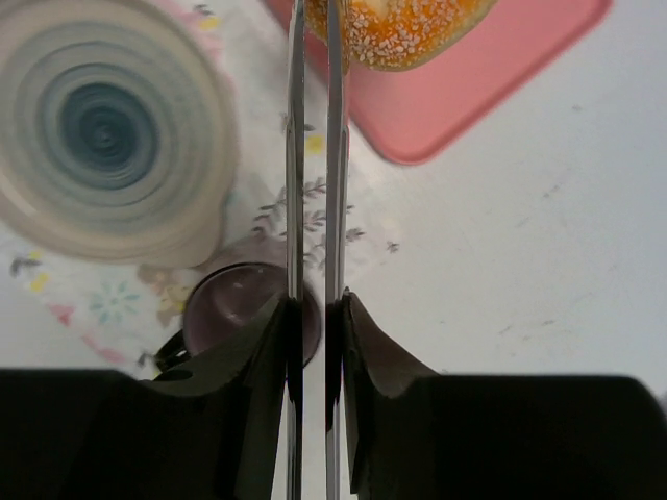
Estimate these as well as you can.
Q: I want to know how far the surface at (36,189) is from the surface at (252,113). Use inches.
A: approximately 6 inches
Q: Relative to the camera, is the surface at (549,169) farther off than the surface at (252,113)?
A: yes
Q: Is it the surface at (581,125) or the surface at (36,189) that's closer to the camera?
A: the surface at (36,189)
Q: How far back from the lens is the surface at (405,82)? Use inches.
A: approximately 12 inches
Q: How far off is the surface at (509,99) from whoever took this picture? Use inches.
A: approximately 13 inches
Q: The surface at (48,308) is how far from the camera? Use inches.
A: approximately 13 inches
